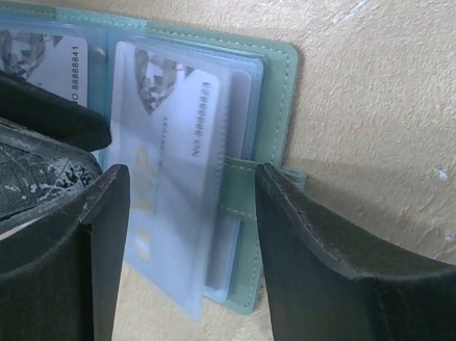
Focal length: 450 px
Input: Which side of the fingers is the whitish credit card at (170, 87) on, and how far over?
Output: Left by 7 mm
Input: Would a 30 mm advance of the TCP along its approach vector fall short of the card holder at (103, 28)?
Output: Yes
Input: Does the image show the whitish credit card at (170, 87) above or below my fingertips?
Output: Above
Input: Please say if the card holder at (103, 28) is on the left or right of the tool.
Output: Left
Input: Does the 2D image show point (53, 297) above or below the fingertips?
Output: Below
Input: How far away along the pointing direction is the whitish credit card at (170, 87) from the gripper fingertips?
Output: 28 mm
